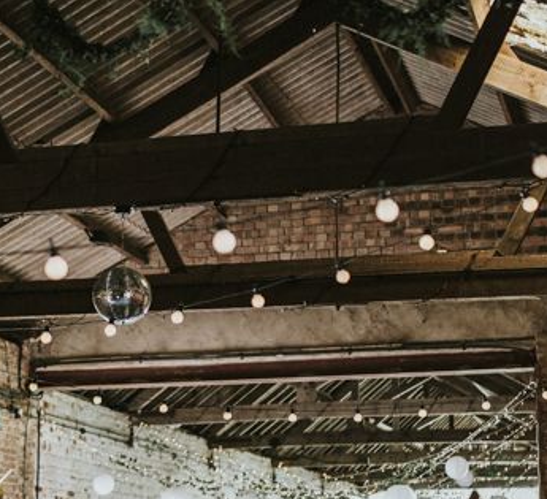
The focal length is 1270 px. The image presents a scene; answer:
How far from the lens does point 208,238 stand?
1254 cm

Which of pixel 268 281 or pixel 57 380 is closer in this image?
pixel 268 281

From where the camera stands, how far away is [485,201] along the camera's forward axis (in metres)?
12.0

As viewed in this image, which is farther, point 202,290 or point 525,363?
point 525,363

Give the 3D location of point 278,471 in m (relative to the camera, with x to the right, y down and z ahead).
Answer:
(0.09, 4.03, 22.82)

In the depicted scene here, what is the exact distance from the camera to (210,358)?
12.3m

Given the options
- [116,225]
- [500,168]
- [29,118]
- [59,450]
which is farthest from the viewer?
[59,450]

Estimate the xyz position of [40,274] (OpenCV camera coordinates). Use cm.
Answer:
(-226, 24, 1220)

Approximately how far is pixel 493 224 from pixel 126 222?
11.2 ft

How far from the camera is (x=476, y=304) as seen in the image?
12.1 meters

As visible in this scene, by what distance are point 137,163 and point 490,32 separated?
2.06 meters

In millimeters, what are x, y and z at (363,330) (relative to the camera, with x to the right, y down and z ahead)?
(859, 771, 12101)

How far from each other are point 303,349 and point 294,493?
7155 millimetres

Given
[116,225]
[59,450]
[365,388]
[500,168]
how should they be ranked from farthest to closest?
[365,388] > [59,450] > [116,225] > [500,168]

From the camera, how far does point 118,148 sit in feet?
24.0

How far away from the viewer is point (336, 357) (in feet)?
41.3

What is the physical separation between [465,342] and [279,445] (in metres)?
7.85

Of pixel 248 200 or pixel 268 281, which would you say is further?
pixel 268 281

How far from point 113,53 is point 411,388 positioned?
42.7 feet

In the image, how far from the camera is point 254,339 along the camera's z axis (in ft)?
40.2

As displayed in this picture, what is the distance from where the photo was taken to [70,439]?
1426 cm

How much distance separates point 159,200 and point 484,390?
31.3 ft

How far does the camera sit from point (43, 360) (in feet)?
42.8
